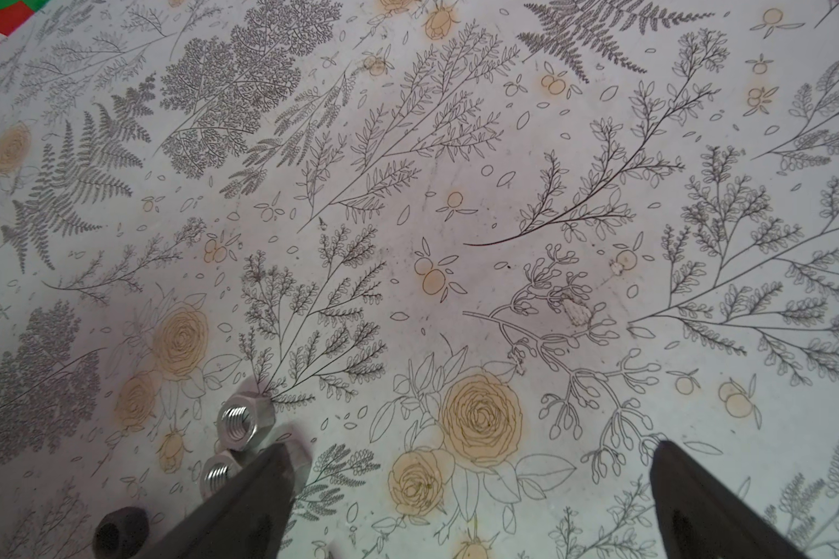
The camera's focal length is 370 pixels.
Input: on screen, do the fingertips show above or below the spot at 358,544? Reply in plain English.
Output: In the 2D image, the fingertips are above the spot at 358,544.
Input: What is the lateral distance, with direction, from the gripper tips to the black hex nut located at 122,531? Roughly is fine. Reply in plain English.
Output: To be in line with the black hex nut located at 122,531, the fingertips should slide 7 inches to the left.
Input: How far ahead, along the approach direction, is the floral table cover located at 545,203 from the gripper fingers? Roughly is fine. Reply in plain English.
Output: In the gripper's forward direction, the gap from the tips to the floral table cover measures 5 inches.
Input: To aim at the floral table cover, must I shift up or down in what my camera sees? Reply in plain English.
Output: For the jaws to point directly at the floral table cover, the camera frame direction is up.
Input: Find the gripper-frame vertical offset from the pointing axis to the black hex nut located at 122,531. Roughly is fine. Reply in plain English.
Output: The up/down move of the end effector in its own frame that lines it up with the black hex nut located at 122,531 is 5 inches down.
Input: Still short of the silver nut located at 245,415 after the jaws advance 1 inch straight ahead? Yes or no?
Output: yes
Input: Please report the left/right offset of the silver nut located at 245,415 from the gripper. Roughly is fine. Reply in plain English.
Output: In the left-right direction, the silver nut located at 245,415 is displaced from the claw by 5 inches to the left.
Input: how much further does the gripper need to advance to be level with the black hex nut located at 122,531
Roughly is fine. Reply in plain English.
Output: The forward offset of the black hex nut located at 122,531 from the gripper's fingertips along the gripper's pointing direction is 2 inches.
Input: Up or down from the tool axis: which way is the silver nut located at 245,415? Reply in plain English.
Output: For pointing at the silver nut located at 245,415, the required vertical shift in the gripper frame is down.
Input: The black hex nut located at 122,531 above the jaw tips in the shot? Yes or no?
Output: No.
